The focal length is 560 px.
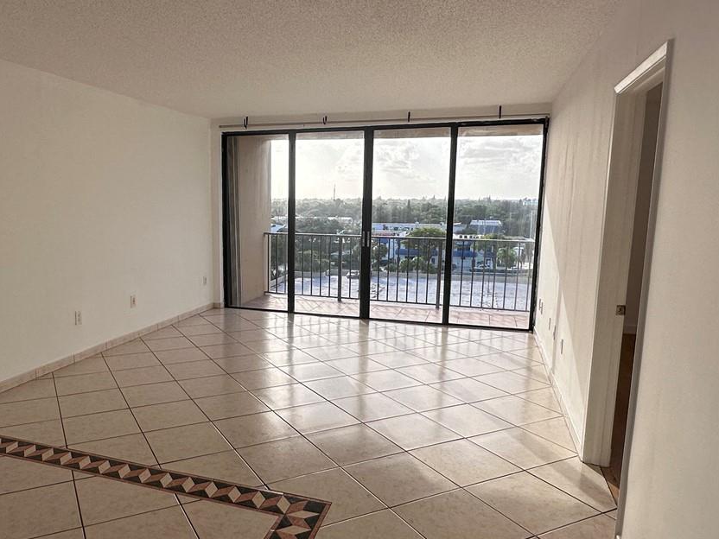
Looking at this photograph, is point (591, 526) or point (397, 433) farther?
point (397, 433)

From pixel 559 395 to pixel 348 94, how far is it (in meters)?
2.90

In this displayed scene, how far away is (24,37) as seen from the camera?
292 centimetres

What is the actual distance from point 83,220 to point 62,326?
0.88m

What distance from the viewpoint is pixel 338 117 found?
233 inches

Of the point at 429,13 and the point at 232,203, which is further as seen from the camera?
the point at 232,203

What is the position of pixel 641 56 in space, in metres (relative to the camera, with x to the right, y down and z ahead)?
(1.06, -0.82, 2.38)

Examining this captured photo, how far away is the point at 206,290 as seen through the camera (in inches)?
254

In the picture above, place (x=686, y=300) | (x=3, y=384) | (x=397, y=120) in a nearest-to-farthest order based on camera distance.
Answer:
(x=686, y=300)
(x=3, y=384)
(x=397, y=120)

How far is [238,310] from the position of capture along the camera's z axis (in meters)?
6.51

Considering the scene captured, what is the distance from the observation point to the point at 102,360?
4.38 meters

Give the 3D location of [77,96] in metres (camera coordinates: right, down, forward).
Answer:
(-2.27, -1.38, 4.16)

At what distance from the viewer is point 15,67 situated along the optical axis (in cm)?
352

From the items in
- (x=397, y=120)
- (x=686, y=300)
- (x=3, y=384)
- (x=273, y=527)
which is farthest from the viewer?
(x=397, y=120)

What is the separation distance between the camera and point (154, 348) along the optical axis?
4.80m

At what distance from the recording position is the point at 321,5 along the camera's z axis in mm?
2629

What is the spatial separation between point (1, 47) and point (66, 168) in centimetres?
111

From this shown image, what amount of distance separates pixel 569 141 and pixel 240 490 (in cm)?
343

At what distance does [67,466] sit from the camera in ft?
8.54

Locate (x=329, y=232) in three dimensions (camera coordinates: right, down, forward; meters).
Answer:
(-0.44, -0.44, 6.84)

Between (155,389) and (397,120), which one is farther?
(397,120)

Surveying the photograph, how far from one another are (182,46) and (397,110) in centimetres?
290

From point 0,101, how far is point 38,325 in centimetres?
161
